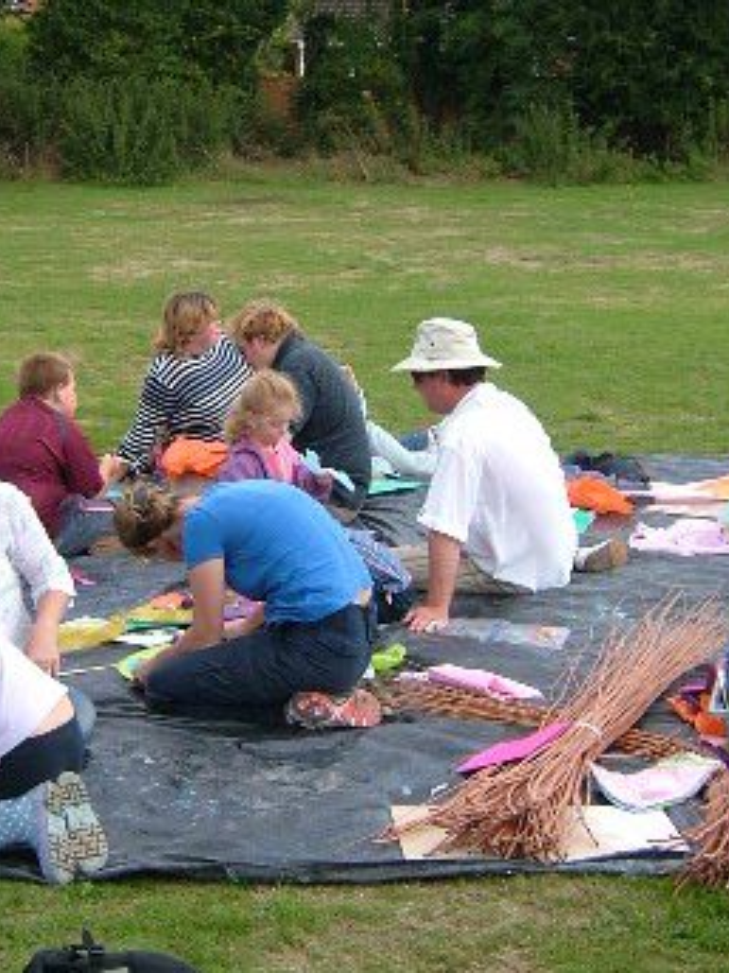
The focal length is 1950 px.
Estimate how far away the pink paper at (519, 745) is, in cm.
598.0
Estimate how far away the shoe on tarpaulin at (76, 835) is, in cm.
534.4
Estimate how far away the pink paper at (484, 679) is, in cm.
673.0
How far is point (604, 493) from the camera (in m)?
9.398
